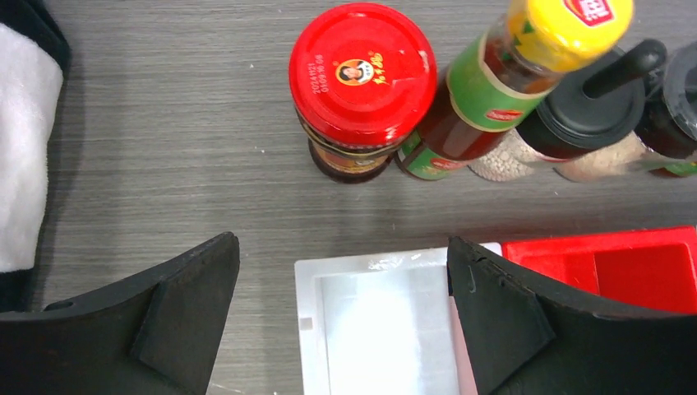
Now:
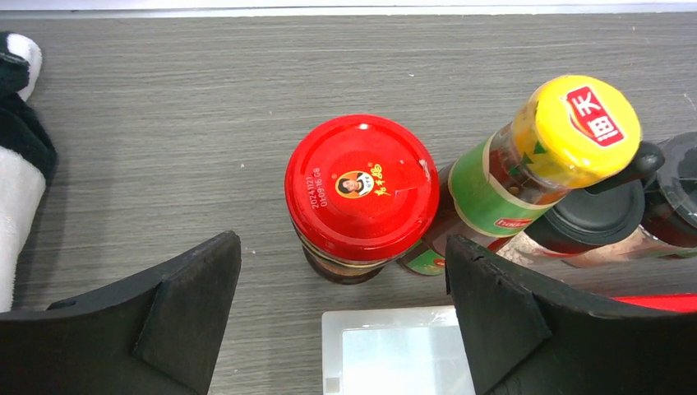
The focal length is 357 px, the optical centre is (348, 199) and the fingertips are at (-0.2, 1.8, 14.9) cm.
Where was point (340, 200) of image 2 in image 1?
[340, 86]
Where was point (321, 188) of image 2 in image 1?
[323, 75]
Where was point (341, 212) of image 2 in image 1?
[341, 98]
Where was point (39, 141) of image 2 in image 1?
[50, 30]
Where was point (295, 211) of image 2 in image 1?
[297, 96]
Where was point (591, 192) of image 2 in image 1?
[588, 94]
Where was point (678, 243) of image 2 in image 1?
[672, 154]
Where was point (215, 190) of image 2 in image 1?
[226, 90]
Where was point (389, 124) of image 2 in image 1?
[392, 13]
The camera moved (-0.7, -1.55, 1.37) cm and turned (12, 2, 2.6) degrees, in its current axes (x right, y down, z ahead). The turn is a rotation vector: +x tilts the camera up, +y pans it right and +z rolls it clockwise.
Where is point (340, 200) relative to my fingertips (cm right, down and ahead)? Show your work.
Match in image 1: (340, 86)
Lens distortion: small
With the camera's turn undone = (340, 86) rotated by (-12, -2, -2.6) degrees = (325, 165)
Shift in y = 165 - 200 = -35 px
Pixels from centre = 165 - 199 = -34 px
Depth = (focal length * move down - pixels from centre * move ahead) / shift = (357 * (-1.55) - (-34) * 1.37) / (-35) = (-553.35 - (-46.58)) / (-35) = -506.77 / (-35) = 14.5 cm
Right of the camera = (x - centre x) * depth / focal length = (340 - 348) * 14.5 / 357 = -0.3 cm
Down from the camera = (y - centre y) * depth / focal length = (200 - 199) * 14.5 / 357 = 0.0 cm
Offset = (right, down, depth) - fingertips = (-0.3, 0.0, 14.5) - (-0.2, 1.8, 14.9) = (-0.1, -1.8, -0.4) cm
Between the fingers? maybe
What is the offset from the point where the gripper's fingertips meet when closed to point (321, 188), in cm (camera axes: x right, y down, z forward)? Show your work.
Match in image 1: (323, 75)
Lens distortion: small
With the camera's turn undone = (323, 75) rotated by (-12, -2, -2.6) degrees = (308, 155)
Shift in y = 155 - 188 = -33 px
Pixels from centre = 155 - 199 = -44 px
Depth = (focal length * move down - pixels from centre * move ahead) / shift = (357 * (-1.55) - (-44) * 1.37) / (-33) = (-553.35 - (-60.28)) / (-33) = -493.07 / (-33) = 14.9 cm
Right of the camera = (x - centre x) * depth / focal length = (321 - 348) * 14.9 / 357 = -1.1 cm
Down from the camera = (y - centre y) * depth / focal length = (188 - 199) * 14.9 / 357 = -0.5 cm
Offset = (right, down, depth) - fingertips = (-1.1, -0.5, 14.9) - (-0.2, 1.8, 14.9) = (-0.9, -2.3, 0.0) cm
Between the fingers? no
